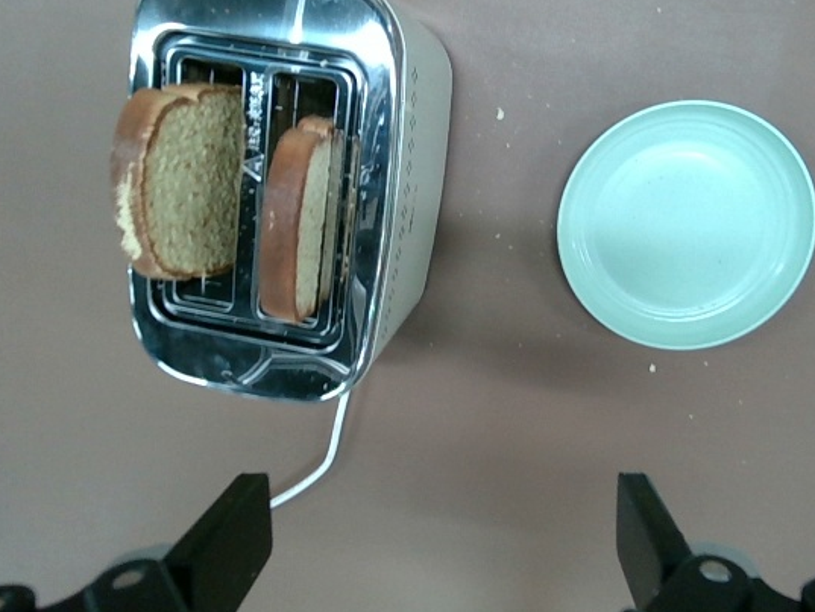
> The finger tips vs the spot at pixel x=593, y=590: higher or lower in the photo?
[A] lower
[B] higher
[B] higher
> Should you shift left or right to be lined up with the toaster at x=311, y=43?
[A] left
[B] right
[A] left
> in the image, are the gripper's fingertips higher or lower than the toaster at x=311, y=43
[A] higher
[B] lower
[B] lower
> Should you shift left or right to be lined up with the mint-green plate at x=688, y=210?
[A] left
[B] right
[B] right
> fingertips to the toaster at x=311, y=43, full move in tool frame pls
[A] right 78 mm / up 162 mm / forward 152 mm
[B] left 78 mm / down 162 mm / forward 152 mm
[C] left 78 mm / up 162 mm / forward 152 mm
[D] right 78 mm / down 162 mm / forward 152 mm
[C] left 78 mm / up 162 mm / forward 152 mm
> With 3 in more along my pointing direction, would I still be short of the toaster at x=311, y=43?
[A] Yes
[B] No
[A] Yes
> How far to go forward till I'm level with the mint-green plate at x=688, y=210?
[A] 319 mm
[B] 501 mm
[A] 319 mm
